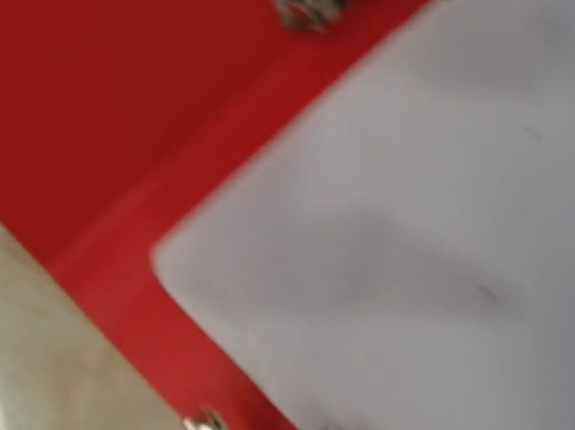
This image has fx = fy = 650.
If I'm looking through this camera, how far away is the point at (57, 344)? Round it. 19 centimetres
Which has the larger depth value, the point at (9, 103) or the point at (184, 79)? the point at (184, 79)
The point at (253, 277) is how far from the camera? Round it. 19 centimetres
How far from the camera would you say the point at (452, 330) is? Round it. 19 centimetres
